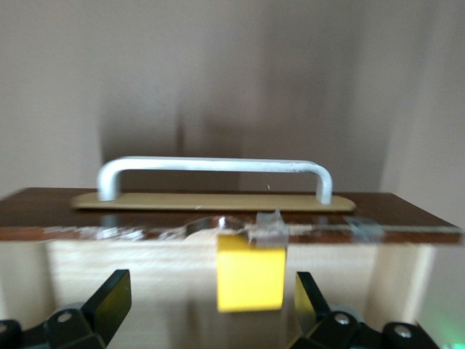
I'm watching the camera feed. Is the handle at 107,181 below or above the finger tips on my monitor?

In the image, the handle at 107,181 is above the finger tips.

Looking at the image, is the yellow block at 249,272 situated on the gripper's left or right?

Right, I think.

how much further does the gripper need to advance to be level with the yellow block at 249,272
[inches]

Approximately 1.7in.

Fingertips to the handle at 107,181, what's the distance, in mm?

About 103mm straight-line.

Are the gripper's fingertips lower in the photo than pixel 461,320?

No.

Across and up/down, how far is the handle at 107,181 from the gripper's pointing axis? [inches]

It's 3.1in to the left and 2.0in up.

